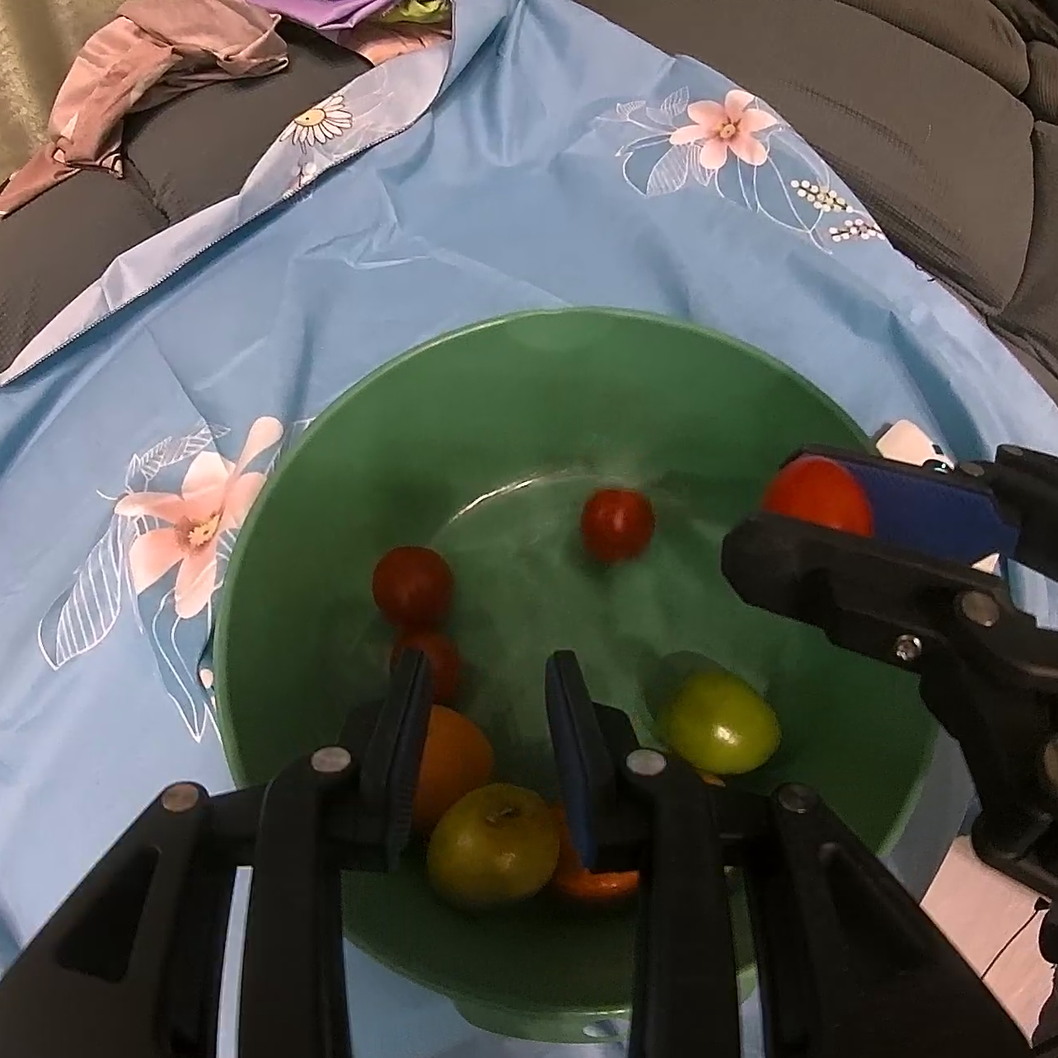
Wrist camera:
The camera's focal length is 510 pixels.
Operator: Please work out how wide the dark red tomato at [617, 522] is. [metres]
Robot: Looks like 0.028 metres.
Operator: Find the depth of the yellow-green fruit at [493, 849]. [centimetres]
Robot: It's about 10.7 centimetres away.
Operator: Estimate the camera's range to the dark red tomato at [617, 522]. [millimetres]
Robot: Looks like 182 millimetres.
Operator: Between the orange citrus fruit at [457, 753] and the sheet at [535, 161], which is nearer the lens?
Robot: The closer one is the orange citrus fruit.
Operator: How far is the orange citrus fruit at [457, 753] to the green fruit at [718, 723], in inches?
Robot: About 3.2 inches.
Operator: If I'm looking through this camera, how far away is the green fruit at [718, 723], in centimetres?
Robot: The green fruit at [718, 723] sits about 13.7 centimetres away.
